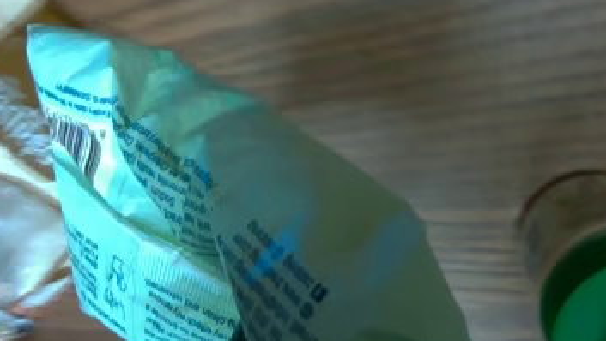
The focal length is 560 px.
Where along the depth axis is the point at (182,165), counting from the camera (cm)? Return JSON.
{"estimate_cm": 9.6}
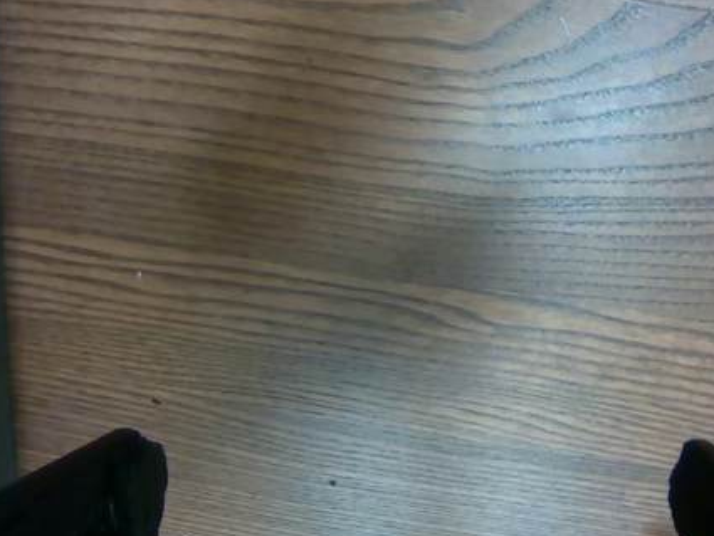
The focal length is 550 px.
Where along the depth axis is the point at (26,358), counting from the camera (cm)? Return JSON.
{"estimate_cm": 26.9}
